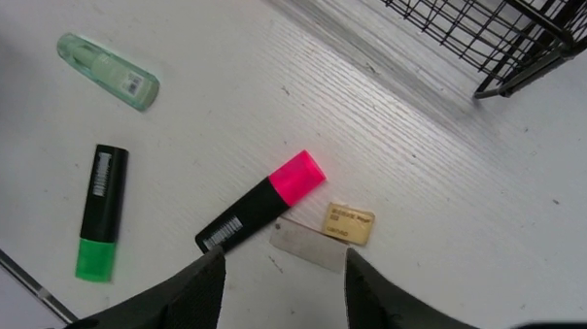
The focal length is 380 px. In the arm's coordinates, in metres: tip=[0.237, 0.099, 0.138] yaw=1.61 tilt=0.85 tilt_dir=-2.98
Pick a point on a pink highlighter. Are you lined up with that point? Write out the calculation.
Pink highlighter: pixel (298, 176)
Where the gripper would land if lowered vertically: (315, 230)
Offset right in the image ≈ -0.011 m
Offset up in the image ≈ 0.037 m
Image right, in the arm's axes = (cos(yaw), sin(yaw)) = (cos(1.61), sin(1.61)) = (-0.039, 0.999)
Image up, in the arm's axes = (-sin(yaw), cos(yaw)) = (-0.999, -0.039)
Move = offset right × image right + offset up × image up = -0.011 × (-0.039, 0.999) + 0.037 × (-0.999, -0.039) = (-0.037, -0.012) m
Target = tip + move = (0.237, 0.099) + (-0.037, -0.012) = (0.200, 0.087) m
Length of the move = √((-0.037)² + (-0.012)²) = 0.039 m
Lined up (within 0.02 m)? 0.039 ≥ 0.02, so no
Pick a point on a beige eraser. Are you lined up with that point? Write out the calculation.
Beige eraser: pixel (349, 224)
Where the gripper would land if lowered vertically: (315, 230)
Offset right in the image ≈ 0.024 m
Offset up in the image ≈ 0.004 m
Image right, in the arm's axes = (cos(yaw), sin(yaw)) = (cos(1.61), sin(1.61)) = (-0.039, 0.999)
Image up, in the arm's axes = (-sin(yaw), cos(yaw)) = (-0.999, -0.039)
Move = offset right × image right + offset up × image up = 0.024 × (-0.039, 0.999) + 0.004 × (-0.999, -0.039) = (-0.005, 0.024) m
Target = tip + move = (0.237, 0.099) + (-0.005, 0.024) = (0.232, 0.123) m
Length of the move = √((-0.005)² + 0.024²) = 0.025 m
Lined up (within 0.02 m)? 0.025 ≥ 0.02, so no
